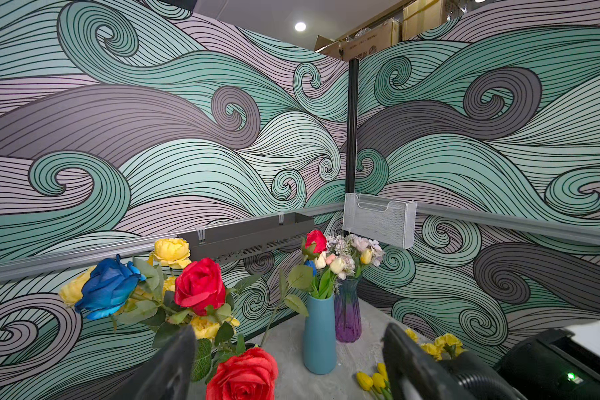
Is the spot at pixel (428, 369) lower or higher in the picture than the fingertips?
Lower.

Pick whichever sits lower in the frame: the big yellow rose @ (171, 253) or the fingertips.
The fingertips.

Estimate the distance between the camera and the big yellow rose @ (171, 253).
35.4 centimeters.

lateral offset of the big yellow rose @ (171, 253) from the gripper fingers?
Left: 18.5 centimeters.

